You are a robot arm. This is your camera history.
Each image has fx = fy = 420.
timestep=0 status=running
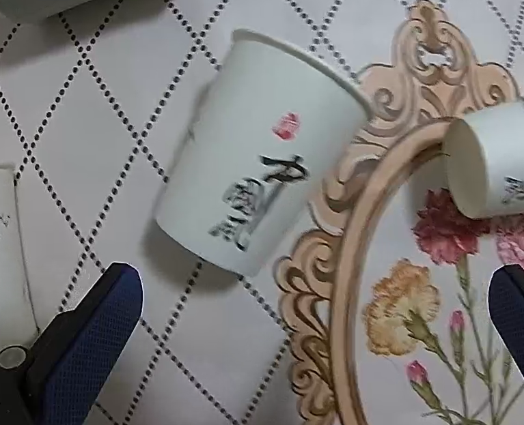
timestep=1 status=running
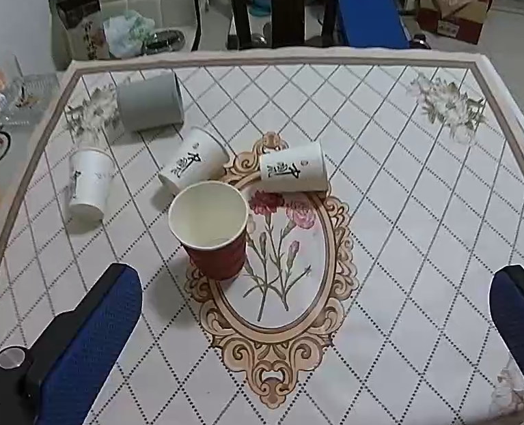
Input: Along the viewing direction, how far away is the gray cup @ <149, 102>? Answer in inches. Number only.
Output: 25.2
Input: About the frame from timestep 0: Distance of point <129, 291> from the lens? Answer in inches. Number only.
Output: 4.5
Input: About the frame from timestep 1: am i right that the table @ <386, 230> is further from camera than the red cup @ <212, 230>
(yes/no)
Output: yes
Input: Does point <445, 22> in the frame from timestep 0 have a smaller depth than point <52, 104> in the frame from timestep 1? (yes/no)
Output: yes
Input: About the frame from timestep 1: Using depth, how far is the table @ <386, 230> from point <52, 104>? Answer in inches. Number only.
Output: 26.2
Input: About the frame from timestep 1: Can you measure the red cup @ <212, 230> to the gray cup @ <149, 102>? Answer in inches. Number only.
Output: 11.5
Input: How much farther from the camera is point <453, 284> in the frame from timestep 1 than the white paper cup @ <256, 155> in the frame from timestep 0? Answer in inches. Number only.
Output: 13.6
